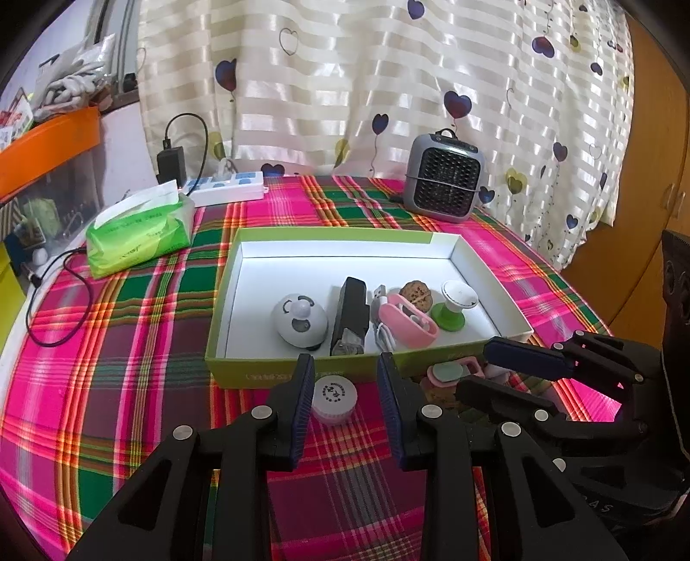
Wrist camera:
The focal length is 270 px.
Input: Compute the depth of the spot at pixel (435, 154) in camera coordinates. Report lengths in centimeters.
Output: 33 centimeters.
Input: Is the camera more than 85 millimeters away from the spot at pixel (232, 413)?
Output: Yep.
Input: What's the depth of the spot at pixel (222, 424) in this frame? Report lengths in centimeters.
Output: 13 centimeters.
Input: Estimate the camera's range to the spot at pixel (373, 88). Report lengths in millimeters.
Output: 364 millimeters.
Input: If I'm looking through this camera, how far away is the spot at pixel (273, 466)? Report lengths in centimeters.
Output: 7 centimeters.
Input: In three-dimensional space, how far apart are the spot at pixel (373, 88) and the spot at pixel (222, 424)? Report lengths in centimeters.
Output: 51 centimeters.
